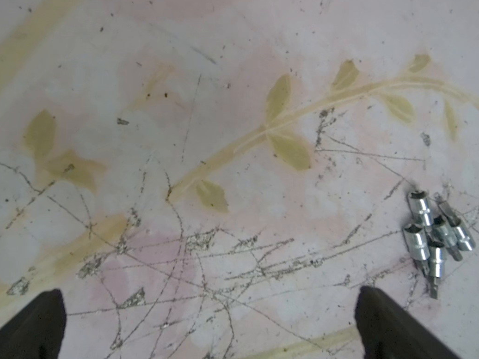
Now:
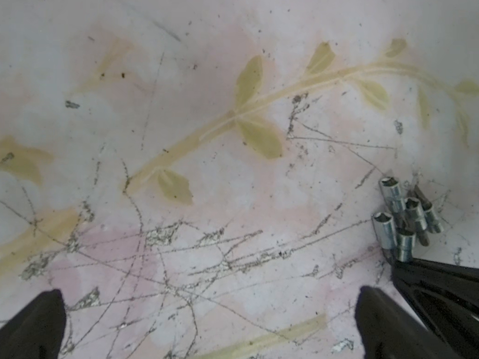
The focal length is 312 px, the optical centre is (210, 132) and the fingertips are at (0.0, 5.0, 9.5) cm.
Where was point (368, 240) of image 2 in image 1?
[400, 251]
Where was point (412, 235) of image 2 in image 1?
[443, 249]
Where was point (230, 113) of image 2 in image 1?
[261, 127]
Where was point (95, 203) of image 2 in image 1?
[141, 210]
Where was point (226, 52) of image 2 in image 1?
[257, 72]
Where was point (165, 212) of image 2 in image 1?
[203, 219]
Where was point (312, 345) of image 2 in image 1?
[346, 356]
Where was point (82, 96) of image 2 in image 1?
[131, 114]
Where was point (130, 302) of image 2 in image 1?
[171, 303]
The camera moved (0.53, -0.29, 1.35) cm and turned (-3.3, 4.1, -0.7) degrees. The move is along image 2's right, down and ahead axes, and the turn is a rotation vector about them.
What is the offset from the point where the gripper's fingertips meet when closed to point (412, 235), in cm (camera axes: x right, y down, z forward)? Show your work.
In image 1: (443, 249)
Lens distortion: small, but non-square pixels can throw off triangulation
Estimated depth ~ 19.0 cm
Right of the camera ~ 12.3 cm
Down from the camera ~ 5.9 cm
Offset = (right, down, depth) - fingertips = (12.3, 5.9, 19.0) - (0.0, 5.0, 9.5) = (12.3, 0.9, 9.5) cm
Between the fingers? no
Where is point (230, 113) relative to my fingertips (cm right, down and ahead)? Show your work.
In image 1: (261, 127)
Lens distortion: small
With the camera's turn undone = (261, 127) rotated by (3.3, -4.1, 0.7) degrees = (239, 110)
Shift in x = 239 - 230 = 9 px, too small to triangulate
Estimated depth ~ 15.0 cm
Right of the camera = (x - centre x) * depth / focal length = (230 - 210) * 15.0 / 312 = 1.0 cm
Down from the camera = (y - centre y) * depth / focal length = (113 - 132) * 15.0 / 312 = -0.9 cm
Offset = (right, down, depth) - fingertips = (1.0, -0.9, 15.0) - (0.0, 5.0, 9.5) = (1.0, -5.9, 5.5) cm
Between the fingers? no
